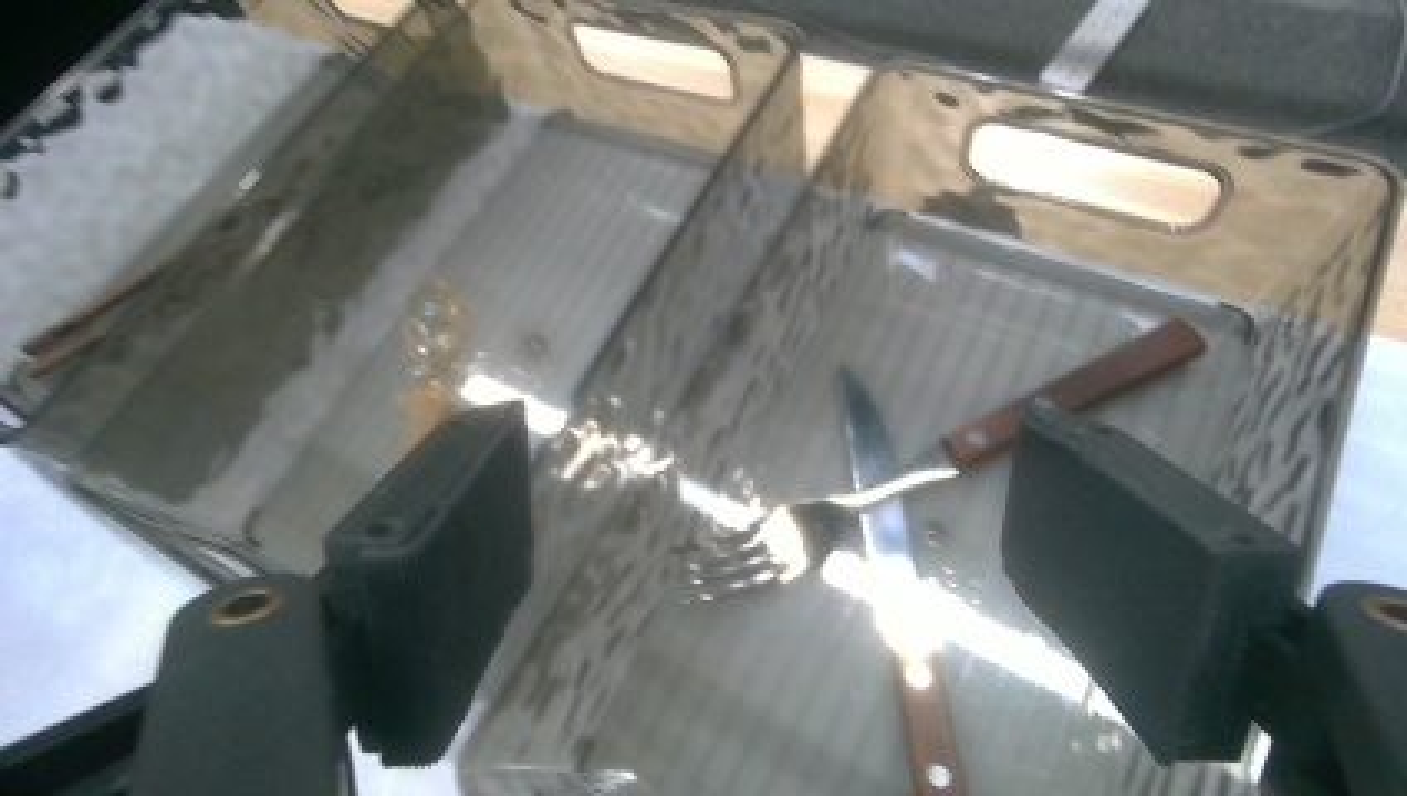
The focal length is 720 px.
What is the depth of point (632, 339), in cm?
23.1
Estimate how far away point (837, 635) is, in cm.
24.2
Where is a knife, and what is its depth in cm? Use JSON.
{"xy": [934, 764], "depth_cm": 21.3}
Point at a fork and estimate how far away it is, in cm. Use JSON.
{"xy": [748, 555], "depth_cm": 25.9}
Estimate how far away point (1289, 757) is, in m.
0.062
